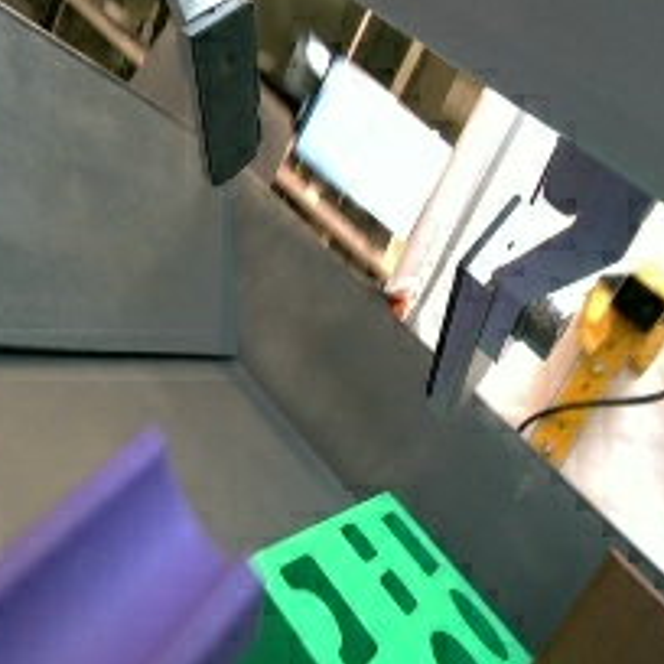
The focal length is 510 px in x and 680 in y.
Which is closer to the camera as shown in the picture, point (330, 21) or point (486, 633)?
point (486, 633)

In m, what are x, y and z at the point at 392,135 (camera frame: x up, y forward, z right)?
(0.815, 2.852, 0.330)

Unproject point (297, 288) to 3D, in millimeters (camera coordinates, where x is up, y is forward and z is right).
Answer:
(39, 613, -42)

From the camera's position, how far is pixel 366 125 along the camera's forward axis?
2899 millimetres

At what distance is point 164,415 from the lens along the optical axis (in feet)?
1.423

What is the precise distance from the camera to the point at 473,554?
51.8 centimetres

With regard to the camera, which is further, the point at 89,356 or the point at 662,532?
the point at 662,532

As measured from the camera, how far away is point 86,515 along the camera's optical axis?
0.148 metres

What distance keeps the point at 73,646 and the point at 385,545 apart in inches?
11.43

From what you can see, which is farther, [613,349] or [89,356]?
[613,349]

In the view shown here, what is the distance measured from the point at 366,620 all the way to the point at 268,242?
1.311 ft

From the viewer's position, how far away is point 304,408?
1.943 ft

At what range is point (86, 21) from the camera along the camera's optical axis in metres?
2.792

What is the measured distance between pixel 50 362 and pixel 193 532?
274 mm

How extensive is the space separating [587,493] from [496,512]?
0.471 feet

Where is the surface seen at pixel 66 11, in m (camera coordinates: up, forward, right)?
(1.332, 2.758, -1.467)

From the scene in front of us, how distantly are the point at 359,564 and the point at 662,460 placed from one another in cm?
40.9

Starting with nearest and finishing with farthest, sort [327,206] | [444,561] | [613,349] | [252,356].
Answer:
[444,561] < [613,349] < [252,356] < [327,206]

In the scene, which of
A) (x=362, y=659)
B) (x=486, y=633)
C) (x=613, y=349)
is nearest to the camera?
(x=362, y=659)

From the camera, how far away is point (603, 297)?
558 mm

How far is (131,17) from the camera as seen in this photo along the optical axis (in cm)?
338.2

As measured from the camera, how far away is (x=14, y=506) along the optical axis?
27.1 cm

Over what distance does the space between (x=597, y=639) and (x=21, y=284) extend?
46.5 cm
